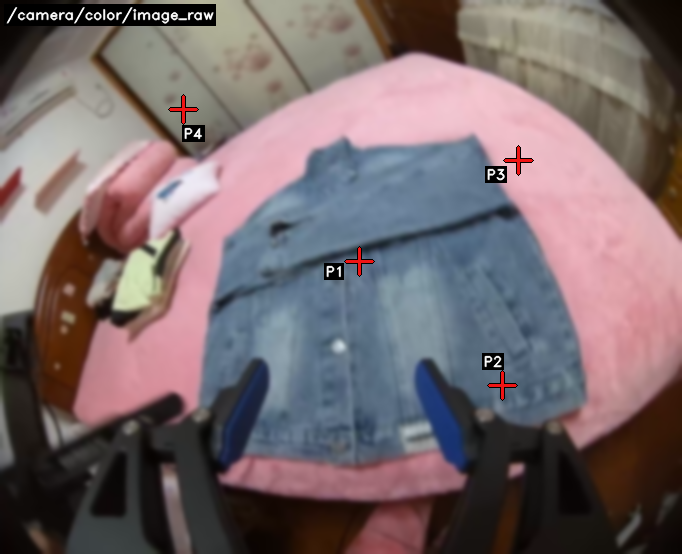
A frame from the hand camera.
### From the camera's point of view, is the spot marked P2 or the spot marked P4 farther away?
the spot marked P4

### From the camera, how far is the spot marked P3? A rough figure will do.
approx. 33 cm

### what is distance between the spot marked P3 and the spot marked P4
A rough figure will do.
approx. 250 cm

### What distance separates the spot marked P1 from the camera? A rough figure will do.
approx. 37 cm

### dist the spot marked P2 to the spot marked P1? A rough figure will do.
approx. 25 cm

